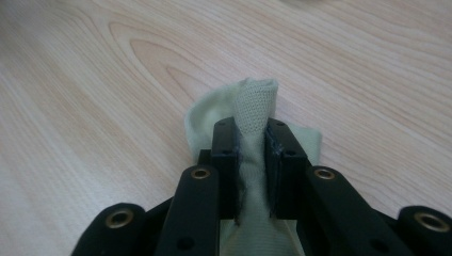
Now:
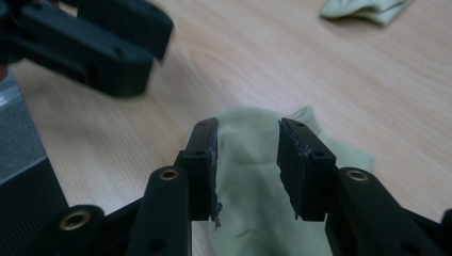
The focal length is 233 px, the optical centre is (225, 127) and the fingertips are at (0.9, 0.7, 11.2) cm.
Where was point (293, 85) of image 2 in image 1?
[249, 64]
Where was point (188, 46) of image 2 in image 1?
[126, 33]
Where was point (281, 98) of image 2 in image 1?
[237, 80]
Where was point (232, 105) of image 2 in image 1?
[180, 93]
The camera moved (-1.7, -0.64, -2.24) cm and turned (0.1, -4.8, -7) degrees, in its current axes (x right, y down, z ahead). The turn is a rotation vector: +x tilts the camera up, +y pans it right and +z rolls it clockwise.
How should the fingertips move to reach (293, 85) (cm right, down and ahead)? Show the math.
Match in image 1: (249, 64)
Lens distortion: small
Corrected for the turn = (249, 64) rotated by (-0.1, 4.8, 7) degrees = (277, 68)
Disparity in y = 68 − 85 = -17 px
Pixels from centre = 68 − 127 = -59 px
Depth = (focal length × move down − pixels from centre × move ahead) ÷ disparity = (233 × (-0.64) − (-59) × (-2.24)) ÷ (-17) = (-149.12 − 132.16) ÷ (-17) = -281.28 ÷ (-17) = 16.5 cm
Right of the camera = (x − centre x) × depth ÷ focal length = (293 − 225) × 16.5 ÷ 233 = 4.8 cm
Down from the camera = (y − centre y) × depth ÷ focal length = (85 − 127) × 16.5 ÷ 233 = -3.0 cm
Offset = (right, down, depth) − fingertips = (4.8, -3.0, 16.5) − (0.9, 0.7, 11.2) = (3.9, -3.7, 5.3) cm
Between the fingers? no
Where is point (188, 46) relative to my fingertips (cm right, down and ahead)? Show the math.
Match in image 1: (126, 33)
Lens distortion: small
Corrected for the turn = (126, 33) rotated by (-0.1, 4.8, 7) degrees = (160, 26)
Disparity in x = 160 − 188 = -28 px
Pixels from centre = 160 − 225 = -65 px
Depth = (focal length × move right − pixels from centre × move ahead) ÷ disparity = (233 × (-1.7) − (-65) × (-2.24)) ÷ (-28) = (-396.1 − 145.6) ÷ (-28) = -541.7 ÷ (-28) = 19.3 cm
Right of the camera = (x − centre x) × depth ÷ focal length = (188 − 225) × 19.3 ÷ 233 = -3.1 cm
Down from the camera = (y − centre y) × depth ÷ focal length = (46 − 127) × 19.3 ÷ 233 = -6.7 cm
Offset = (right, down, depth) − fingertips = (-3.1, -6.7, 19.3) − (0.9, 0.7, 11.2) = (-4.0, -7.4, 8.1) cm
Between the fingers? no
